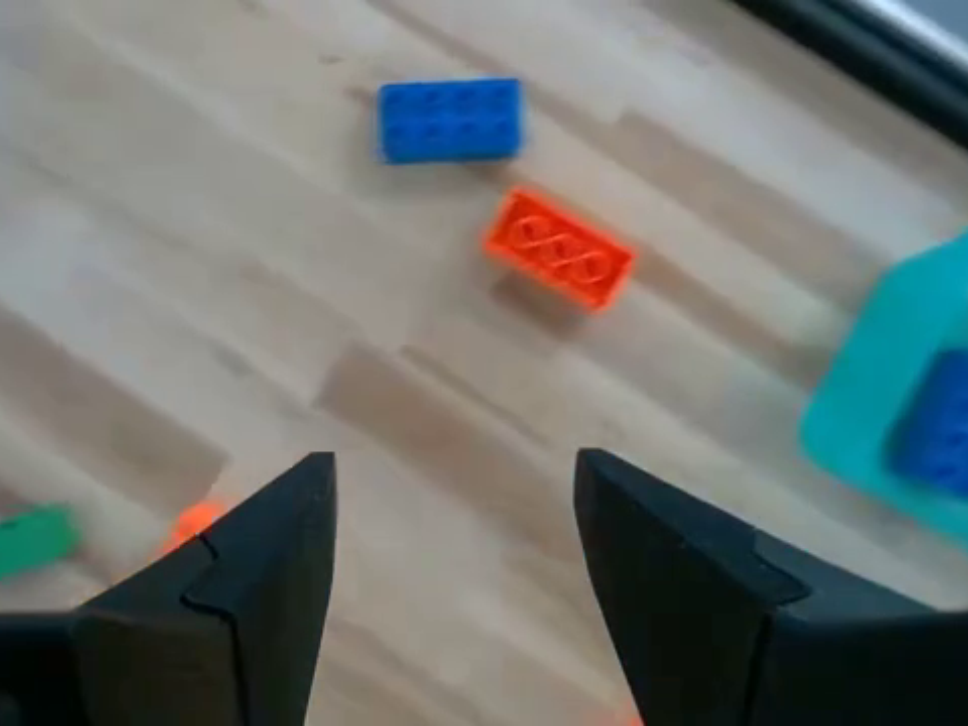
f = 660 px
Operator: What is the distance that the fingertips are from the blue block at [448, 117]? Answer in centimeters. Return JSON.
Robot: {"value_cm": 23.6}
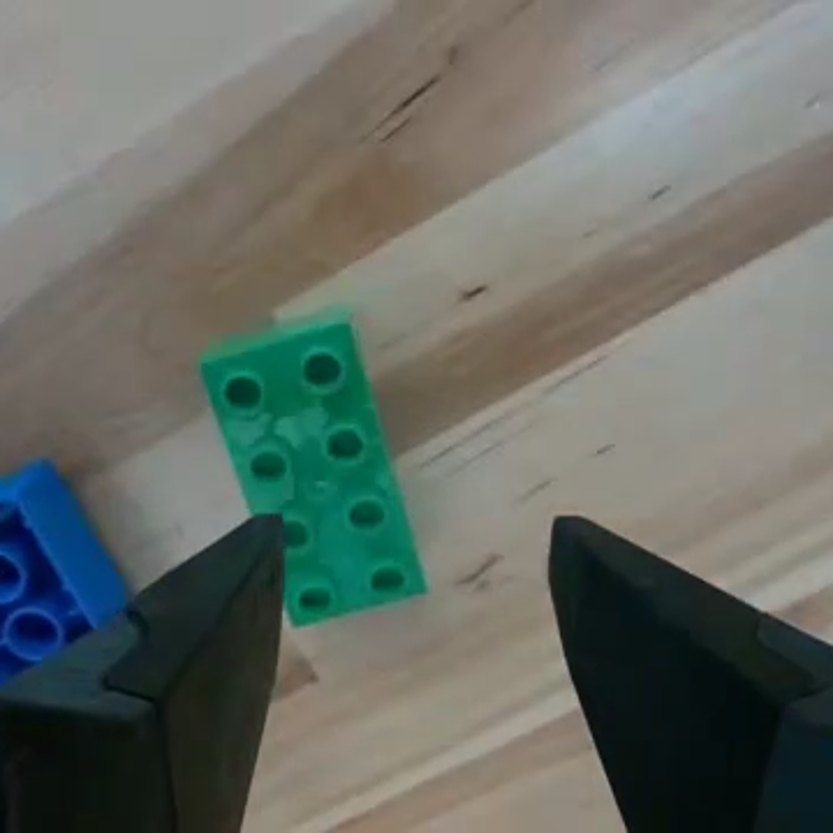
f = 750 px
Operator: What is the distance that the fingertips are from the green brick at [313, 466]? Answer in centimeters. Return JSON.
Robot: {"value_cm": 4.6}
